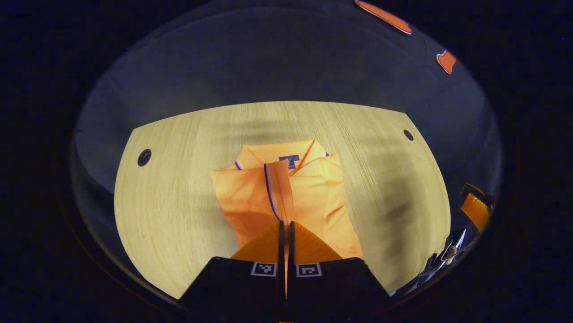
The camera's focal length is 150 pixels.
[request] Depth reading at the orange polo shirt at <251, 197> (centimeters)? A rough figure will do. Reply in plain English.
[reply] I'd estimate 23 cm.
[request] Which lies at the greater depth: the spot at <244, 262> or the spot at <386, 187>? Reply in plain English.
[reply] The spot at <386, 187> is further.
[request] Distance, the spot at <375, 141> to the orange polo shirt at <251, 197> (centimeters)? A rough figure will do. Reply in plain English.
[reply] Looks like 35 cm.
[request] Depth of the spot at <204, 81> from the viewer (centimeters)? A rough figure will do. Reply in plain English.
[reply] I'd estimate 24 cm.
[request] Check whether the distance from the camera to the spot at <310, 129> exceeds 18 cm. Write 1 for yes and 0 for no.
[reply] 1
